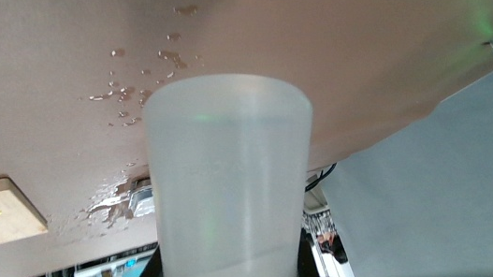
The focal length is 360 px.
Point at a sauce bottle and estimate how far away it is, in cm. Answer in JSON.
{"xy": [229, 189], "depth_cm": 12.5}
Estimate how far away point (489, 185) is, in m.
1.34
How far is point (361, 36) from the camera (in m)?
0.38
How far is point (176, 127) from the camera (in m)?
0.13
